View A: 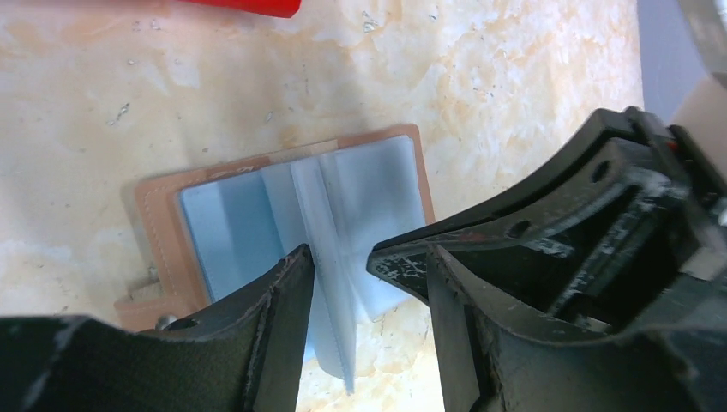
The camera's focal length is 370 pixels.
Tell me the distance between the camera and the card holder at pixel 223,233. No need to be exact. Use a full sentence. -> The estimated depth of the card holder at pixel 223,233 from the camera is 0.17 metres.
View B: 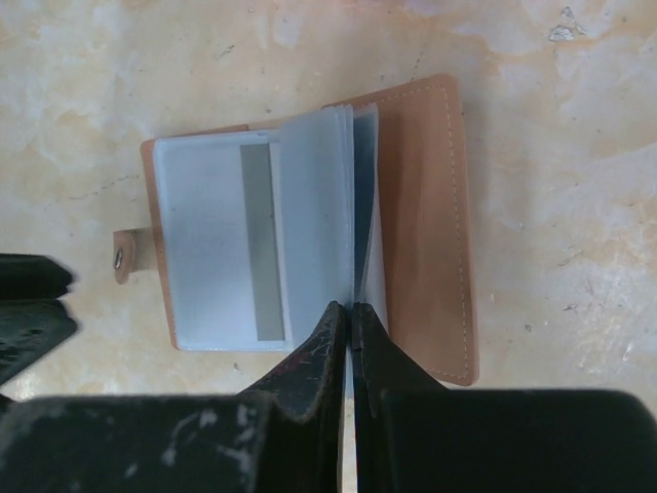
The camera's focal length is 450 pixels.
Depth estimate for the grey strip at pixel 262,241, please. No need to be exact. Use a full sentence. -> From the lens, the grey strip at pixel 262,241 is about 0.20 metres away.
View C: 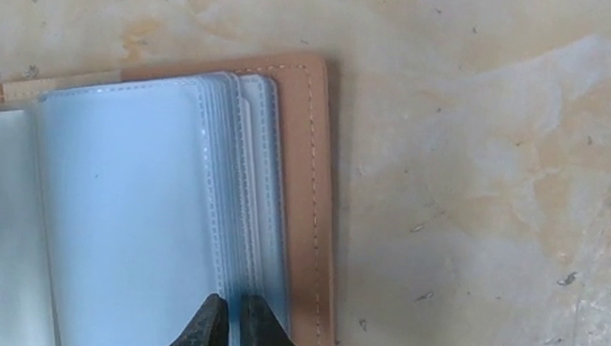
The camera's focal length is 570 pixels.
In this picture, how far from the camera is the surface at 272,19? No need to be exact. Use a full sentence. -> The range from the camera to the surface at 272,19 is 0.16 metres.
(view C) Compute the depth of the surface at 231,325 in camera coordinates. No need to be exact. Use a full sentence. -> Seen from the camera, the surface at 231,325 lies at a depth of 0.15 metres.
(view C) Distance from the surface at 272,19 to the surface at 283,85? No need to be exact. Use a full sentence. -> The real-world distance between the surface at 283,85 and the surface at 272,19 is approximately 0.02 metres.
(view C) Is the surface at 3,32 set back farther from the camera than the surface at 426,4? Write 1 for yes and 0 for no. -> 1
